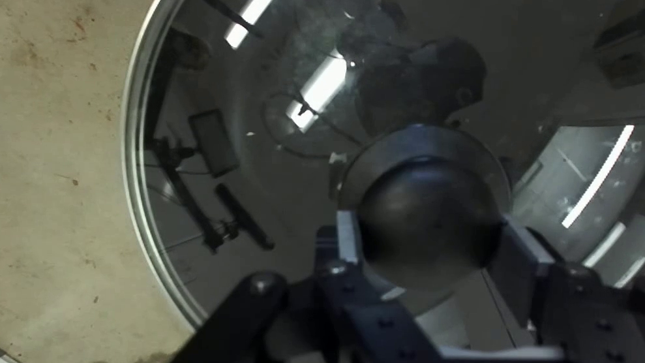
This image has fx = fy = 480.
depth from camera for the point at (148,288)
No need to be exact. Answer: Approximately 125 cm.
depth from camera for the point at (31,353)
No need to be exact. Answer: Approximately 135 cm.
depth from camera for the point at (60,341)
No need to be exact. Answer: Approximately 133 cm.
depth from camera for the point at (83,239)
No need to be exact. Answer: Approximately 123 cm.
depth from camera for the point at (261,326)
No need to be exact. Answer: Approximately 10 cm.
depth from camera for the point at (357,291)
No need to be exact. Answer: Approximately 11 cm.
